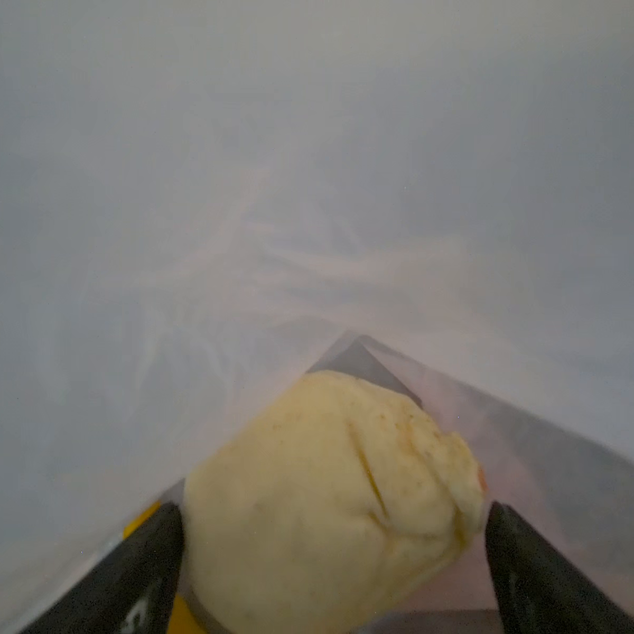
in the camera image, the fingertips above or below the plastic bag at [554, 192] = below
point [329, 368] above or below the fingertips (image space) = above
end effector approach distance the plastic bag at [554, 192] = 11 centimetres
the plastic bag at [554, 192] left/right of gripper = right
